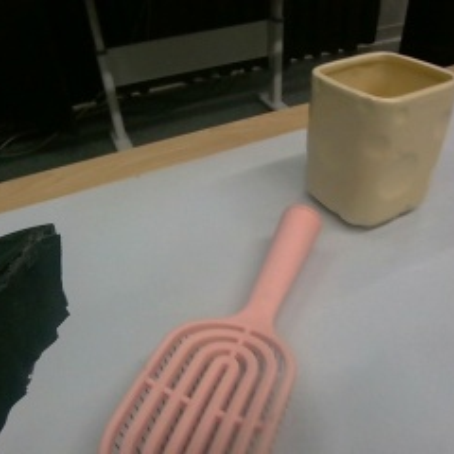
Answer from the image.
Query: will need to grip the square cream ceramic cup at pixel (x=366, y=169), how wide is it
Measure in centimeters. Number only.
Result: 10
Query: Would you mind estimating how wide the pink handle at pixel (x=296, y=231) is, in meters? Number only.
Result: 0.02
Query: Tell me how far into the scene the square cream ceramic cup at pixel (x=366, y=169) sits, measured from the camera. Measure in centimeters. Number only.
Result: 29
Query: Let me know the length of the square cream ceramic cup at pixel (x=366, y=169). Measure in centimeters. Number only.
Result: 14
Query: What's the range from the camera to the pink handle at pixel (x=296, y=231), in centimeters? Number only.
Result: 28
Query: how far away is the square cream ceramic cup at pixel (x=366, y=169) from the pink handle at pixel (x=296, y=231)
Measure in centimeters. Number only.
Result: 7
